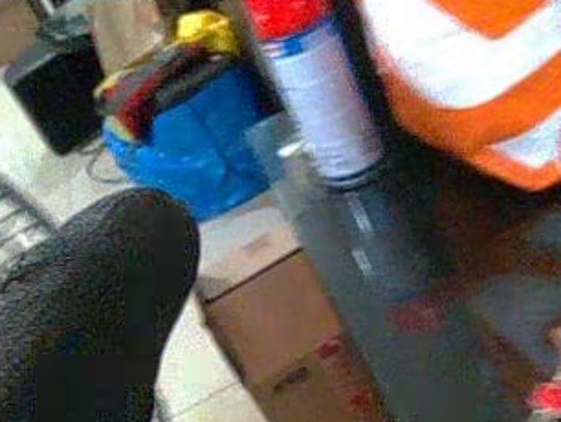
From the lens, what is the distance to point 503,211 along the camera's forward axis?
49.9 cm

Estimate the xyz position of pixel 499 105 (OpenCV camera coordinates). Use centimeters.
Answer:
(14.0, -6.7, 46.3)

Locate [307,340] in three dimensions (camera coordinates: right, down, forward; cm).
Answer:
(3.7, 17.0, 99.2)

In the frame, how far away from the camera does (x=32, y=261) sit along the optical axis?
80 millimetres

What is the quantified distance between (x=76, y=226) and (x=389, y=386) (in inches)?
14.61

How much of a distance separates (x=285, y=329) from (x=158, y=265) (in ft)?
3.03

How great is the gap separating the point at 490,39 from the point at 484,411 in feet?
0.72

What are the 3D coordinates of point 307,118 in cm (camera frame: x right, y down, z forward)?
(2.1, -7.1, 57.5)

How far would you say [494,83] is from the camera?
45.4 cm

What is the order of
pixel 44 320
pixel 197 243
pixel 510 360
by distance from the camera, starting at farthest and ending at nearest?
pixel 510 360, pixel 197 243, pixel 44 320

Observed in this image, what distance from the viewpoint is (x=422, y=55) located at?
466 mm

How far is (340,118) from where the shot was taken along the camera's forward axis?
1.874 feet

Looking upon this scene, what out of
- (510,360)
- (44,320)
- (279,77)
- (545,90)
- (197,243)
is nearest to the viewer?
(44,320)

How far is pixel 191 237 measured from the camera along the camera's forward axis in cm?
10.2

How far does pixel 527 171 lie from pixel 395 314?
0.429 feet

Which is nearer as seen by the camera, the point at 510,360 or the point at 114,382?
the point at 114,382

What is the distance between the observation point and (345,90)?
0.56 meters

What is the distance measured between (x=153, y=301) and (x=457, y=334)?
0.37 metres

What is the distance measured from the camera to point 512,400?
1.257 feet

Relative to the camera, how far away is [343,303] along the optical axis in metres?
0.51

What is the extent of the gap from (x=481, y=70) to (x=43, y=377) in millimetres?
423

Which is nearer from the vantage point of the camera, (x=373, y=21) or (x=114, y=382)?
(x=114, y=382)
